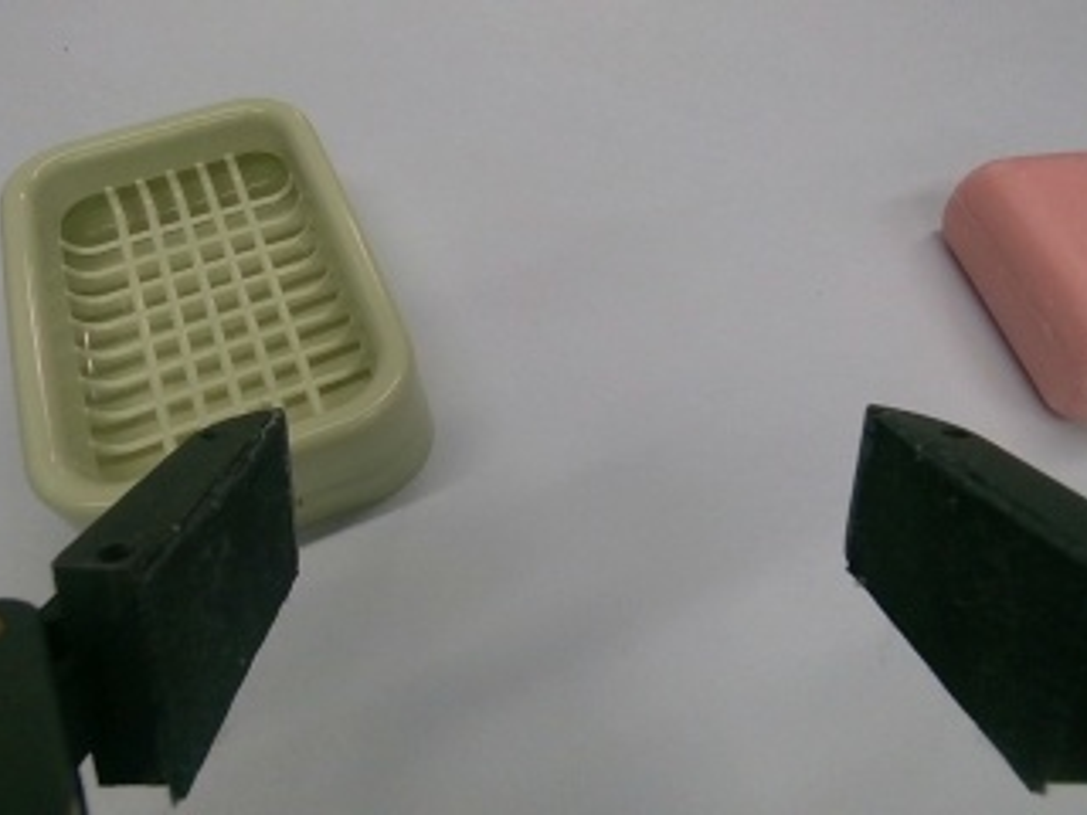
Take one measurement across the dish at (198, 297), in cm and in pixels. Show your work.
Physical span: about 8.5 cm
Edge pixels: (13, 381), (386, 288)
Span in pixels = sqrt((386 - 13)^2 + (381 - 288)^2) = 384 px
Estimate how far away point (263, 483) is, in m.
0.088
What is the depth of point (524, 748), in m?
0.151
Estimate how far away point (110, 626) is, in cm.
6.5
